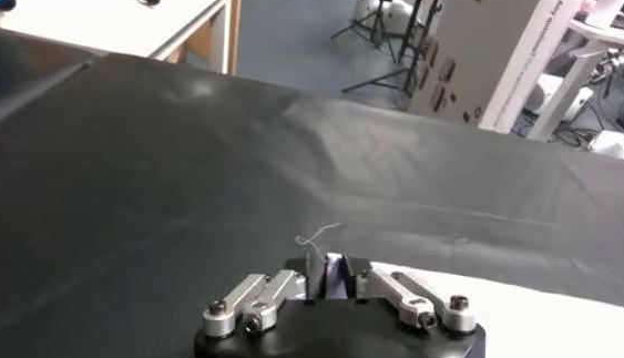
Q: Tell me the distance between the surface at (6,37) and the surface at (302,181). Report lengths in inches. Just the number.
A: 11.5
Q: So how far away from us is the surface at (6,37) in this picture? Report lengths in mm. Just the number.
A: 312
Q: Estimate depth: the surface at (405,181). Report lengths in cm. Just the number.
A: 26.5
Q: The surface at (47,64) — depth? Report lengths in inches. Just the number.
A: 11.5
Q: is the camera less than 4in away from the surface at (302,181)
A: No
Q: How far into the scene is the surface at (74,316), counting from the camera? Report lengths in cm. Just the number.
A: 16.0
